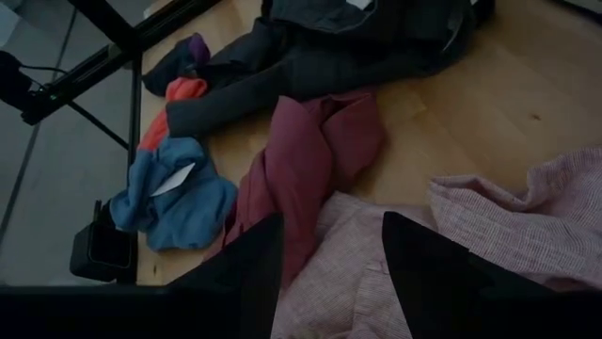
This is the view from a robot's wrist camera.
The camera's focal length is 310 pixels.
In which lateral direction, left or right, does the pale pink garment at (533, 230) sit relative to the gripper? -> right
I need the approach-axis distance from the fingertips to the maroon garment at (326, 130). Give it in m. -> 0.162
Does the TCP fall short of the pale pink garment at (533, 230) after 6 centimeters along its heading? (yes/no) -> No.
